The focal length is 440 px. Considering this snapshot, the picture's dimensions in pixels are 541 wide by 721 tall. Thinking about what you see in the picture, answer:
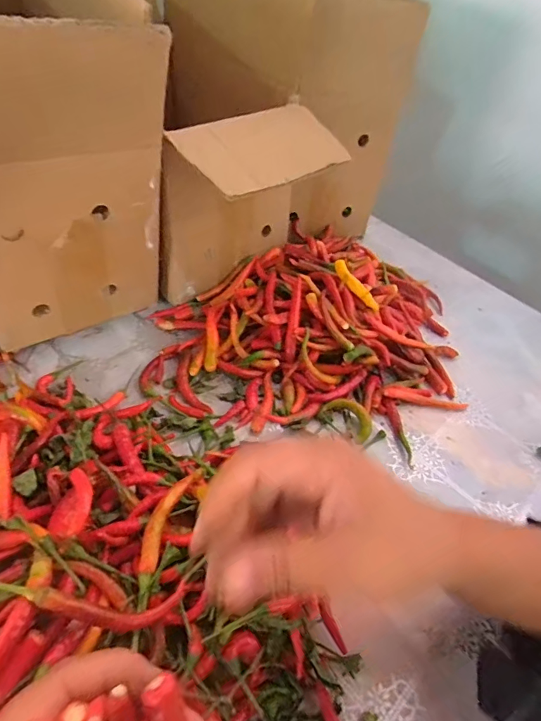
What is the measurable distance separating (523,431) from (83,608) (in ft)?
1.251

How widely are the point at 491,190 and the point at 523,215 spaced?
0.101m

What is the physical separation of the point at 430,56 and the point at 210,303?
767mm

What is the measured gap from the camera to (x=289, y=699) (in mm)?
245

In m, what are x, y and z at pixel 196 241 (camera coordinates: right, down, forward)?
(-0.074, -0.118, 0.436)

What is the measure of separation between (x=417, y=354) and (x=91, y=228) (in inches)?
12.13

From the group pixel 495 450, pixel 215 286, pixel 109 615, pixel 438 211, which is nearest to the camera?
pixel 109 615

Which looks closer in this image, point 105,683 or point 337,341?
point 105,683

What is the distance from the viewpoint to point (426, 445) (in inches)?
15.05

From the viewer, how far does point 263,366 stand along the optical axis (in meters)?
0.410

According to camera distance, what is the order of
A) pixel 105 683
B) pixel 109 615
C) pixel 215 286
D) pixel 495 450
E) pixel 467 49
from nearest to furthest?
1. pixel 105 683
2. pixel 109 615
3. pixel 495 450
4. pixel 215 286
5. pixel 467 49

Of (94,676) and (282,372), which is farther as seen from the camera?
(282,372)

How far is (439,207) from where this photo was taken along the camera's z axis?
0.999 metres

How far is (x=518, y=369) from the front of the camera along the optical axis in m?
0.465

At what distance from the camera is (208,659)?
24.2cm

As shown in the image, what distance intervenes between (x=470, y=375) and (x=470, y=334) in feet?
0.214

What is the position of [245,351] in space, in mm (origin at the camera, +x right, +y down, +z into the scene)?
(-24, -9, 417)

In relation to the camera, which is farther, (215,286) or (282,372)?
(215,286)

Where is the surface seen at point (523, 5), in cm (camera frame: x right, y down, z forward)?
(35.8, -50.2, 62.2)

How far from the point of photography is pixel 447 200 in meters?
0.958

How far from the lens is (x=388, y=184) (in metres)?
1.137

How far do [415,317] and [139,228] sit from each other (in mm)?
302

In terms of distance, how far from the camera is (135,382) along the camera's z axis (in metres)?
0.394
